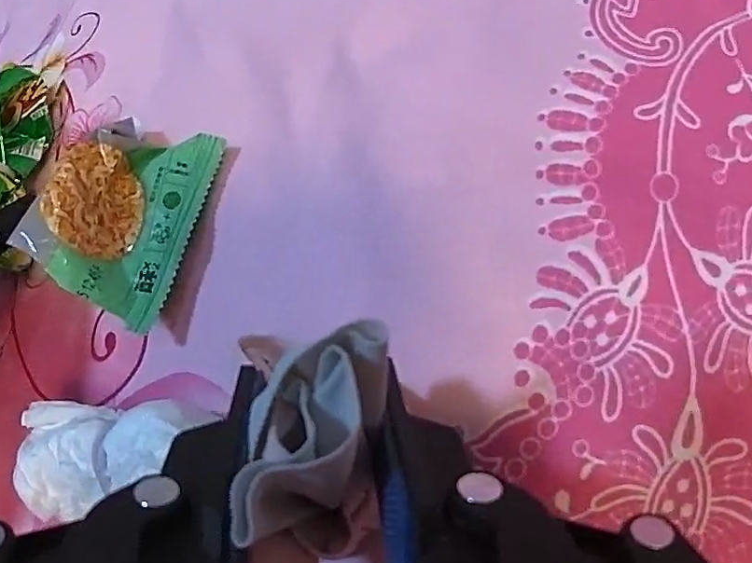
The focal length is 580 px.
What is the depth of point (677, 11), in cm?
13.3
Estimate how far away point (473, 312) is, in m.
0.143
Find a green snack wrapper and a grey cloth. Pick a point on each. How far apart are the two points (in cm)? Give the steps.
Green snack wrapper: pixel (127, 285), depth: about 19.4 cm
Grey cloth: pixel (303, 484), depth: about 9.1 cm
Offset across the image: about 6.8 cm
Depth offset = 19.4 - 9.1 = 10.3 cm
Total distance = sqrt(offset across the image^2 + depth offset^2) = sqrt(6.8^2 + 10.3^2) = 12.3 cm
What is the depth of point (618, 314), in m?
0.122
